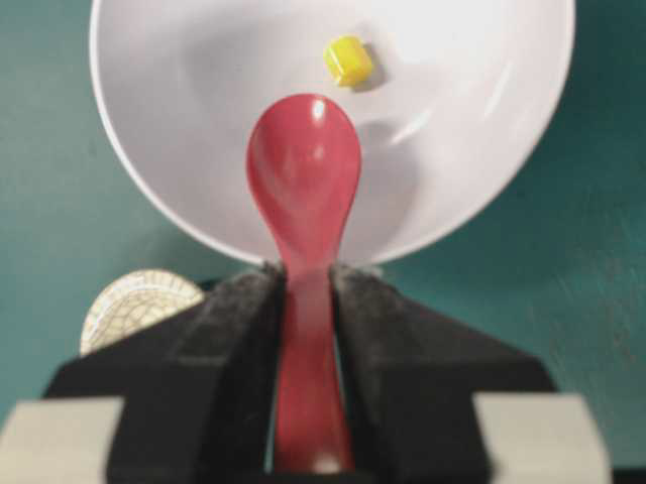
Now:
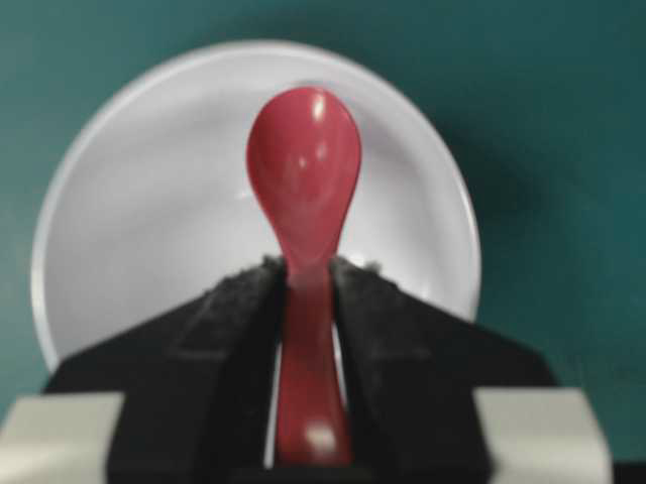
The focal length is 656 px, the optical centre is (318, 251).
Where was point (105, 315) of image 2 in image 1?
[164, 78]
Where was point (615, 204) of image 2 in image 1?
out of view
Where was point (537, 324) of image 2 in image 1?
[619, 119]
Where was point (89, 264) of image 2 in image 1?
[148, 22]
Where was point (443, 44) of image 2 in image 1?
out of view
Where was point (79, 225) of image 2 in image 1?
out of view
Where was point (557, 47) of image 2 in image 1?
out of view
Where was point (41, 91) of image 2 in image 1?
out of view
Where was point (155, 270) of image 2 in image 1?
[215, 40]
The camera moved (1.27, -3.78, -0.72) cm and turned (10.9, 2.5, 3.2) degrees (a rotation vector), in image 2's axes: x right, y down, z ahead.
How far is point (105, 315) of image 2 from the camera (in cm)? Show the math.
In image 1: (164, 78)
Lens distortion: small
Without the rotation = (164, 78) rotated by (-10.9, -2.5, -3.2) degrees = (133, 215)
Parallax in y = 215 - 315 = -100 px
Pixels from centre = 215 - 251 = -36 px
Depth = (focal length * move down - pixels from centre * move ahead) / parallax = (656 * (-3.78) - (-36) * (-0.72)) / (-100) = (-2479.68 - 25.92) / (-100) = -2505.6 / (-100) = 25.1 cm
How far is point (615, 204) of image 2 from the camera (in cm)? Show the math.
In image 1: out of view, so can't triangulate
Estimated depth ~ 27.1 cm
